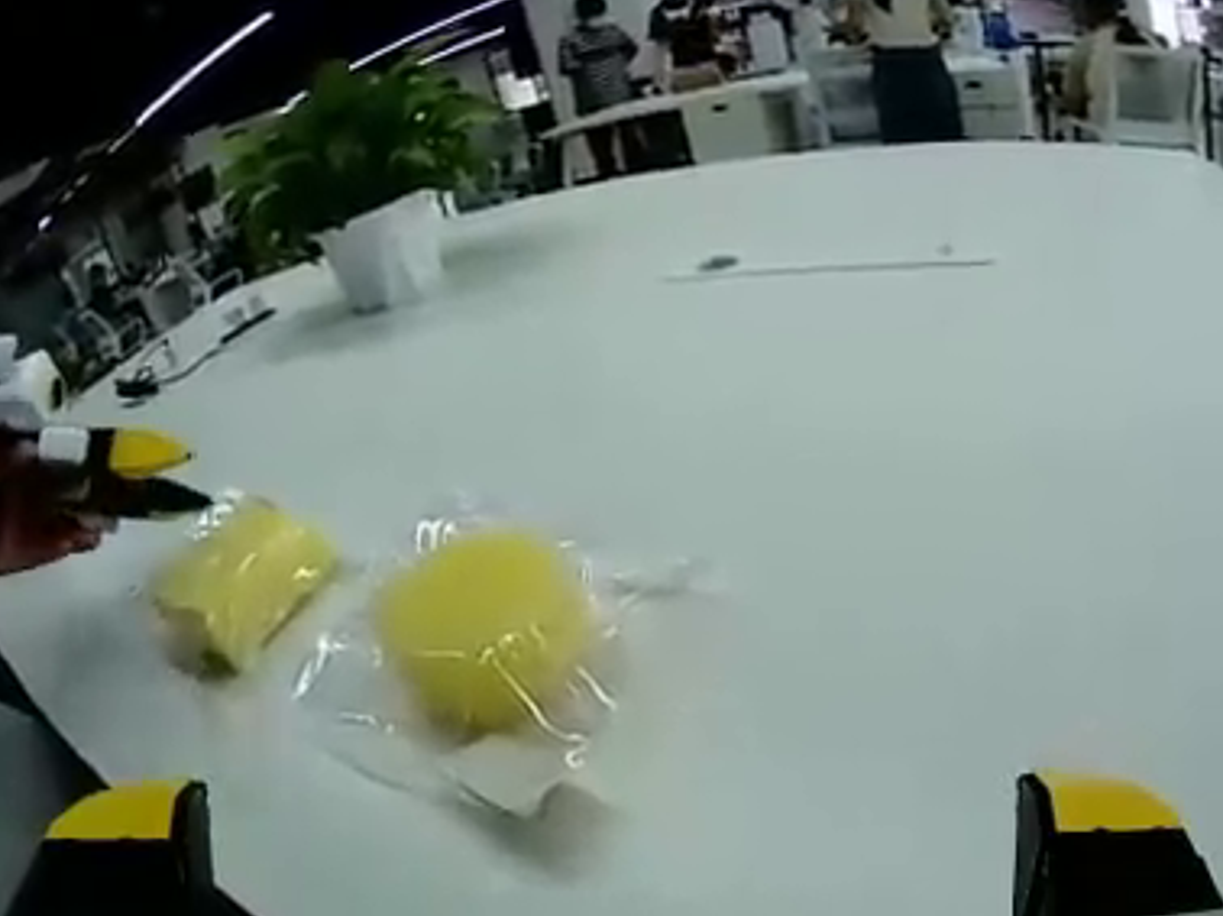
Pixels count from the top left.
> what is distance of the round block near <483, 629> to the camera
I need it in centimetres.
~23.4 cm
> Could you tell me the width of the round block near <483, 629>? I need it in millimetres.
~80 mm
